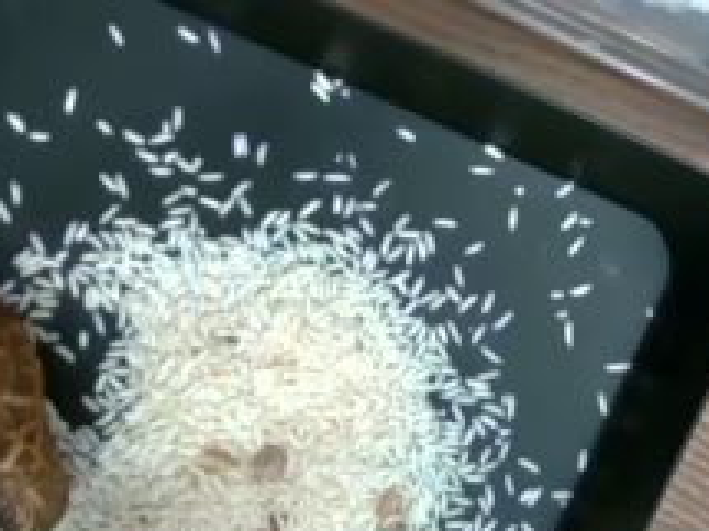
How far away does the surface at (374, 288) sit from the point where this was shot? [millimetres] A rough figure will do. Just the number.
294

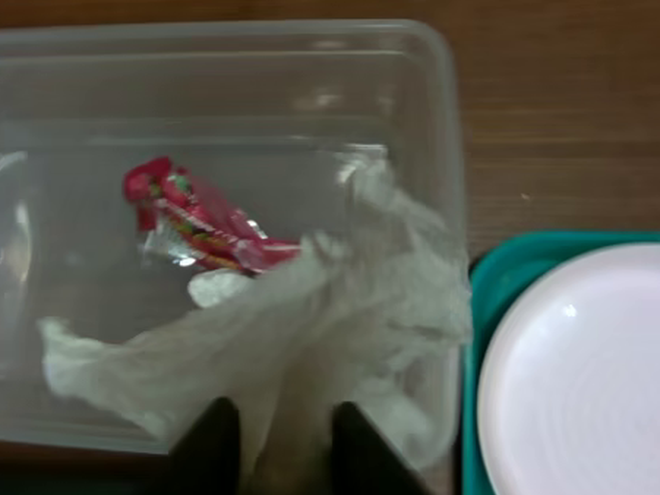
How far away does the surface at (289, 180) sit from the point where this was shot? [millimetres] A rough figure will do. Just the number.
306

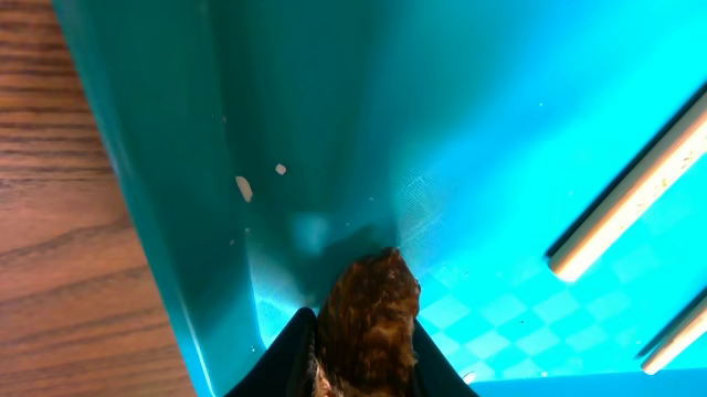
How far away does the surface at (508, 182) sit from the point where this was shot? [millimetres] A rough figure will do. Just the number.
83

